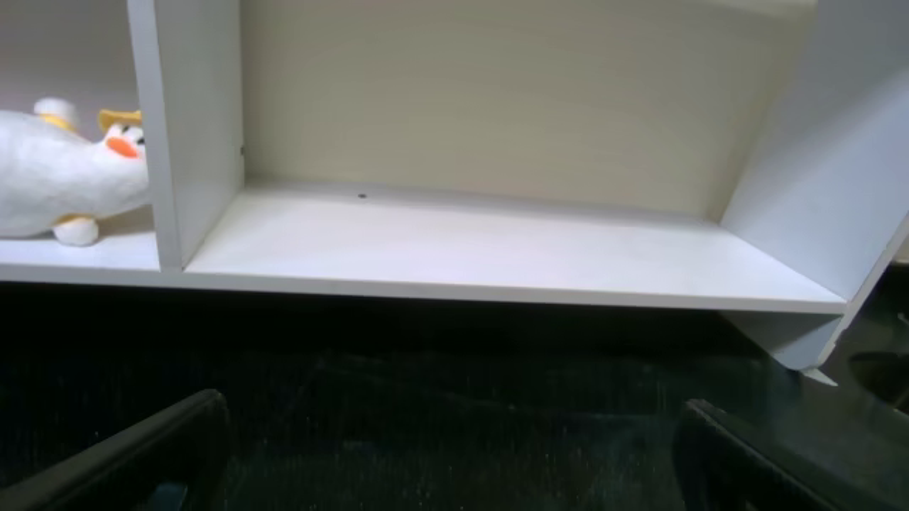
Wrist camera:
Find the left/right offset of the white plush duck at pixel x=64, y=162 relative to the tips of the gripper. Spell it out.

Twenty-five centimetres left.

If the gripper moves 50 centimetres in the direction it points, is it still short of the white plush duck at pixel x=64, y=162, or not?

No.

